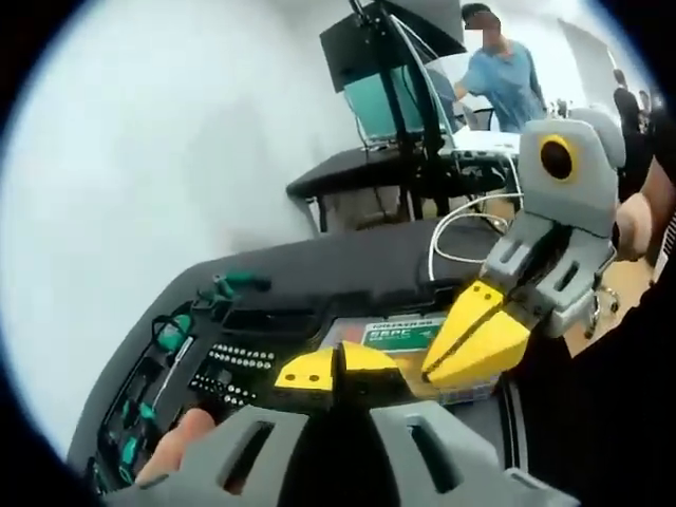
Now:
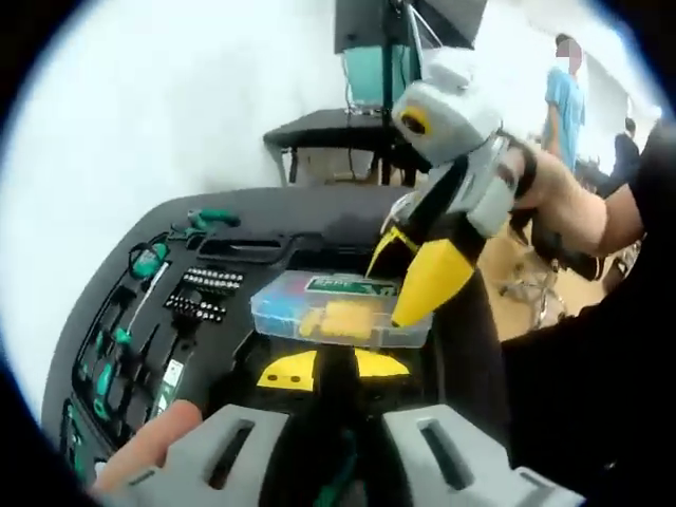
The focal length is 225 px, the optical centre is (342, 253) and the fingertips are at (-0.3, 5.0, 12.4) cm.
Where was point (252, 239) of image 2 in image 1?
[284, 307]
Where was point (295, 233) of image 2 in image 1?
[332, 295]
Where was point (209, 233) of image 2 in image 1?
[235, 303]
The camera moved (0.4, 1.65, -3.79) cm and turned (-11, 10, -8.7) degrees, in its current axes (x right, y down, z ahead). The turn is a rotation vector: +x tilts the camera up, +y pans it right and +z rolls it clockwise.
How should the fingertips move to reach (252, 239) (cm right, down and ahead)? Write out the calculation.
In image 1: (284, 307)
Lens distortion: too large to triangulate
Depth by eye ≈ 22.4 cm
Right of the camera ≈ -9.5 cm
Down from the camera ≈ -1.5 cm
Offset = (right, down, depth) − fingertips = (-9.5, -1.5, 22.4) − (-0.3, 5.0, 12.4) = (-9.2, -6.5, 10.0) cm
Between the fingers? no
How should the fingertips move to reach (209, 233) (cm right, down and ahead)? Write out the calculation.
In image 1: (235, 303)
Lens distortion: too large to triangulate
Depth by eye ≈ 24.1 cm
Right of the camera ≈ -16.4 cm
Down from the camera ≈ -2.4 cm
Offset = (right, down, depth) − fingertips = (-16.4, -2.4, 24.1) − (-0.3, 5.0, 12.4) = (-16.1, -7.4, 11.7) cm
Between the fingers? no
